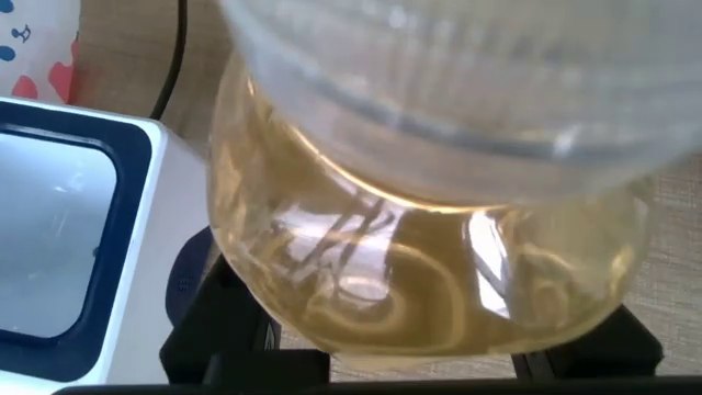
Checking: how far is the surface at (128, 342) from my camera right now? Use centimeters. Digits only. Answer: 12.1
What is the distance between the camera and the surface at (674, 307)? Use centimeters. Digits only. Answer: 16.8
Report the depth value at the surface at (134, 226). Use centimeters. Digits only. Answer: 12.0
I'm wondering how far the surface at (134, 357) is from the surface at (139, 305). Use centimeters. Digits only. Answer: 1.8
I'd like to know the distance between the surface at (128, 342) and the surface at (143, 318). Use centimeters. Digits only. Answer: 0.8
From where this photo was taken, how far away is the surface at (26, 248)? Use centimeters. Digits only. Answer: 12.0
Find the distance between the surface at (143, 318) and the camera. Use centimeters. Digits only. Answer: 12.6
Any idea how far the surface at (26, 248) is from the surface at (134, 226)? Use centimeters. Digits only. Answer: 3.8
